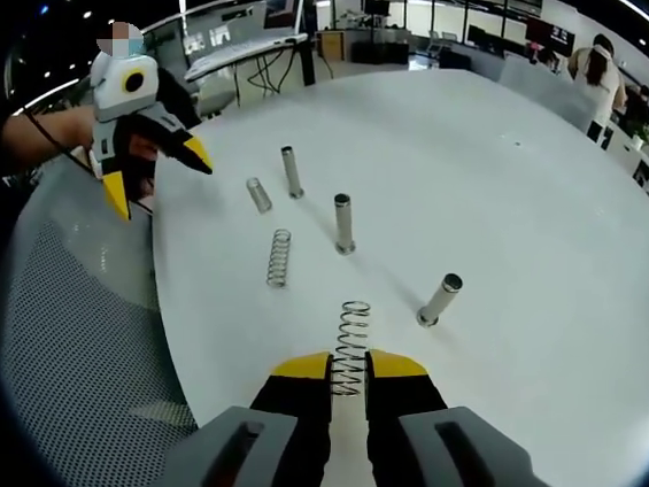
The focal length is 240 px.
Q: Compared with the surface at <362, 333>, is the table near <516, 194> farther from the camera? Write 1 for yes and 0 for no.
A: 1
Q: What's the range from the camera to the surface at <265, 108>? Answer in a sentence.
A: The distance between the lens and the surface at <265, 108> is 48.0 cm.
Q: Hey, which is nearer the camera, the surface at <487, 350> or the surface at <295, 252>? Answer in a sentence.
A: Of the surface at <487, 350> and the surface at <295, 252>, the lower depth value goes to the surface at <487, 350>.
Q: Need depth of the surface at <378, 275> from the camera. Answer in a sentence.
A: The distance from the camera to the surface at <378, 275> is 19.7 cm.
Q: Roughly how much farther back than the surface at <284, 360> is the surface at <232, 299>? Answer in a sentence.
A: The depth of the surface at <232, 299> exceeds that of the surface at <284, 360> by 3.5 cm.
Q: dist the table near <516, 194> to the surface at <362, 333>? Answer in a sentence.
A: A straight line from the table near <516, 194> to the surface at <362, 333> would be 27.3 cm long.
